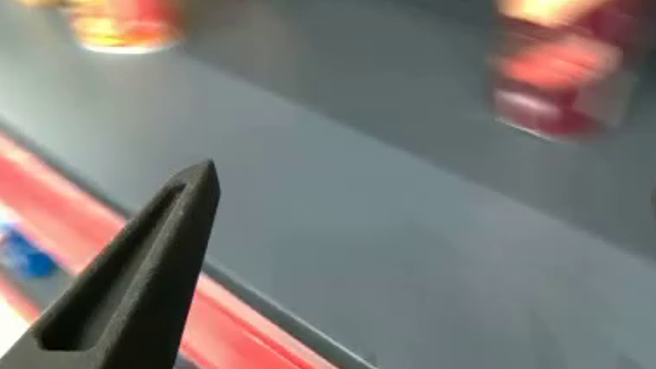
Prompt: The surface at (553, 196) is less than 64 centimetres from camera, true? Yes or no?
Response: yes

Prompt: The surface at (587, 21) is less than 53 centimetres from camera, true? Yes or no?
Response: yes

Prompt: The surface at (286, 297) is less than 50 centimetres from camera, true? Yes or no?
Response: yes

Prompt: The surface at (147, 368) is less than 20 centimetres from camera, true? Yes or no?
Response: yes

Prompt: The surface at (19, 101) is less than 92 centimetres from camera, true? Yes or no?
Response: yes

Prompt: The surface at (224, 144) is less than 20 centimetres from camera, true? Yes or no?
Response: no

